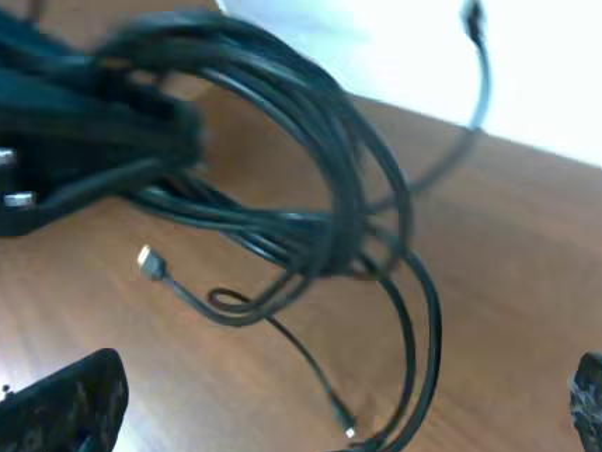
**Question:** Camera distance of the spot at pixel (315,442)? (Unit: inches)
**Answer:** ~17.5 inches

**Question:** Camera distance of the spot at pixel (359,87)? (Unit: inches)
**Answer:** ~32.9 inches

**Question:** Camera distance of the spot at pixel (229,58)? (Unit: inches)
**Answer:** ~5.2 inches

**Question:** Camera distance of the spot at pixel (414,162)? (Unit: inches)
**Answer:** ~26.7 inches

